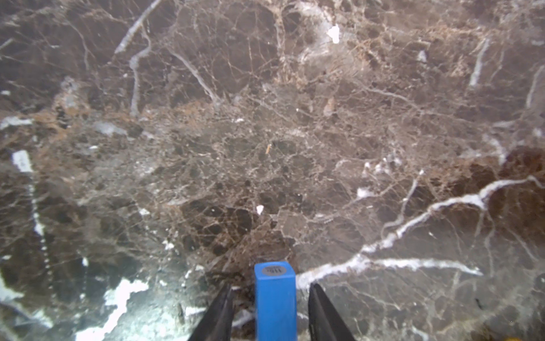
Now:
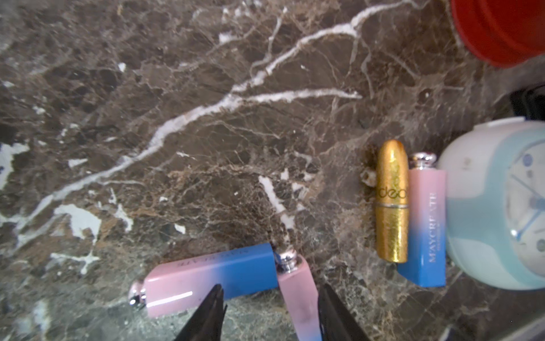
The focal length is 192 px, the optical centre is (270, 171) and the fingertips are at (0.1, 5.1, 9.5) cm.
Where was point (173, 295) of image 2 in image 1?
out of view
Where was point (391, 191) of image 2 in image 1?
out of view
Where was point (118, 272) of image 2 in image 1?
out of view
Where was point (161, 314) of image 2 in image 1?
out of view
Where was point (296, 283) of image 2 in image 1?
out of view
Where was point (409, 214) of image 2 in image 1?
out of view
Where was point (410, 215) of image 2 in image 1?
out of view
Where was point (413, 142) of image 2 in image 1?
[526, 330]
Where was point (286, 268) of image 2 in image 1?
out of view
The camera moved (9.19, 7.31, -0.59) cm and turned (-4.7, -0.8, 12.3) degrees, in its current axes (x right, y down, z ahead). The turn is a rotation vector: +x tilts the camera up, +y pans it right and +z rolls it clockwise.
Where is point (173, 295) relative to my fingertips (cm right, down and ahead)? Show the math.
Match in image 1: out of view, so can't triangulate
Depth by eye ≈ 10.1 cm
Right of the camera ≈ -5.1 cm
Down from the camera ≈ 6.1 cm
From the fingertips = (right, down, depth) − fingertips = (-5.1, 6.1, 10.1) − (0.1, 5.1, 9.5) = (-5.2, 1.0, 0.6) cm
If I closed now, would that point be between the fingertips? no
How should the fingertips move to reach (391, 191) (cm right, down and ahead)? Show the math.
Match in image 1: out of view, so can't triangulate
Depth by eye ≈ 12.3 cm
Right of the camera = (x − centre x) × depth / focal length = (391 − 270) × 12.3 / 192 = 7.8 cm
Down from the camera = (y − centre y) × depth / focal length = (191 − 171) × 12.3 / 192 = 1.3 cm
From the fingertips = (right, down, depth) − fingertips = (7.8, 1.3, 12.3) − (0.1, 5.1, 9.5) = (7.7, -3.8, 2.8) cm
If I closed now, would that point be between the fingertips? no
